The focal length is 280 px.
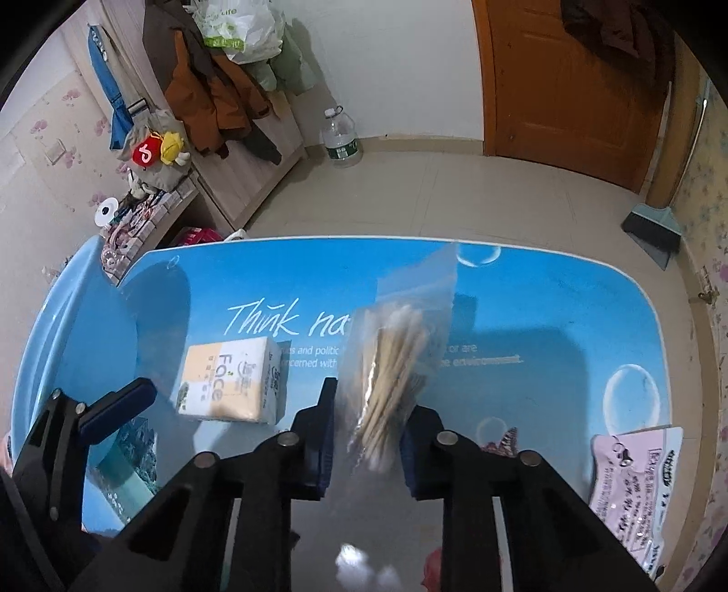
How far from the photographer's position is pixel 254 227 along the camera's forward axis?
1.228 meters

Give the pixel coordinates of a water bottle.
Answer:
(341, 137)

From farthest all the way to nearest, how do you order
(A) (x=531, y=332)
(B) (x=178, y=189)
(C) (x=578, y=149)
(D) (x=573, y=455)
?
(C) (x=578, y=149), (B) (x=178, y=189), (A) (x=531, y=332), (D) (x=573, y=455)

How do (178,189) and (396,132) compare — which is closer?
(178,189)

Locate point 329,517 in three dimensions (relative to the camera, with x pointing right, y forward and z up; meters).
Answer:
(-0.017, 0.107, -0.099)

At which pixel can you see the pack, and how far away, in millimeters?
(228, 378), 135 millimeters

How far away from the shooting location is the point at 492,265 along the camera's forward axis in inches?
6.45

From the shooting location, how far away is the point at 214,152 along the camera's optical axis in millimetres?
847

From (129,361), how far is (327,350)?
0.203 m

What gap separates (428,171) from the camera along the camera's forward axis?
3.738 feet

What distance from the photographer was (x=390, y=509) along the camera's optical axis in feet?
0.345

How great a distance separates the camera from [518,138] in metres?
0.962

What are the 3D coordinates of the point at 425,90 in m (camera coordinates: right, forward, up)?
(0.271, 0.952, 1.004)

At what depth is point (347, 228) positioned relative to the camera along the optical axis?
1.054 m

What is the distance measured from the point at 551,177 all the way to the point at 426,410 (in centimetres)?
136.8

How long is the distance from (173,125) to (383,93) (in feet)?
3.066

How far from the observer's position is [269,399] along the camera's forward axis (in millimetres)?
136

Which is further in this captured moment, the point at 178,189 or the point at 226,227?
the point at 226,227

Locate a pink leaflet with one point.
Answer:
(637,474)

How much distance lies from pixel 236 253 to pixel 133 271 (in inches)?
8.79
